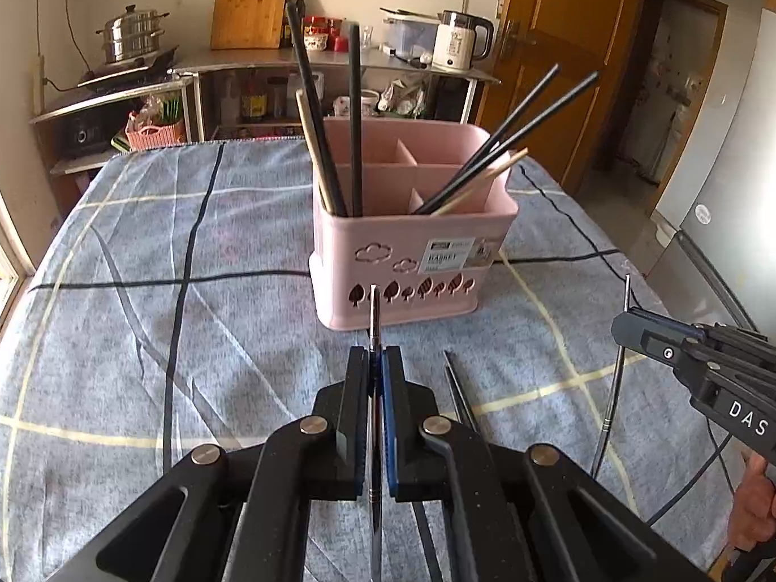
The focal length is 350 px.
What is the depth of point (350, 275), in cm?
24.7
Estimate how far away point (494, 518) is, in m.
0.050
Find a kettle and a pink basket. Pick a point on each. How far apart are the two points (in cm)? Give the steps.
Kettle: pixel (455, 41), depth ~ 103.3 cm
Pink basket: pixel (426, 265), depth ~ 25.8 cm
Offset in the image plane ~ 84.4 cm
Depth offset = 103.3 - 25.8 = 77.5 cm
Straight-line distance = sqrt(offset in the image plane**2 + depth offset**2) = sqrt(84.4**2 + 77.5**2) = 114.6 cm
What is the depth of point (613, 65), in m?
1.237
